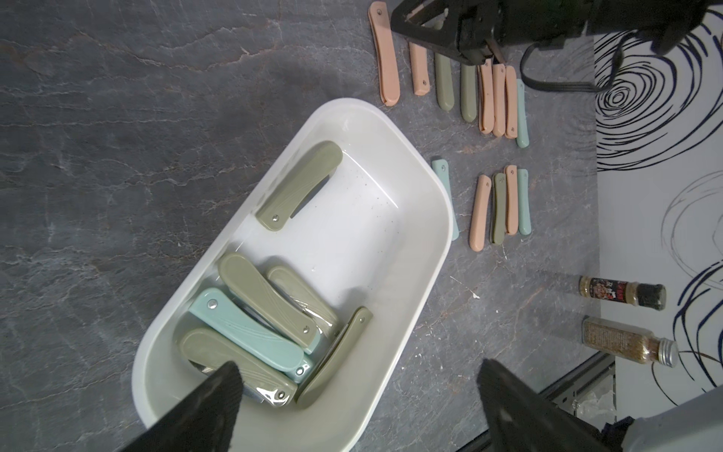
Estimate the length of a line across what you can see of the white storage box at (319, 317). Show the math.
Actual size ≈ 16.1 cm
Edge pixels: (215, 239), (392, 372)
Size in the image = sqrt((392 - 215)^2 + (372 - 239)^2) = 221 px
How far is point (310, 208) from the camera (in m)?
0.241
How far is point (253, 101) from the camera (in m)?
0.218
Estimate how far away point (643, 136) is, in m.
0.524
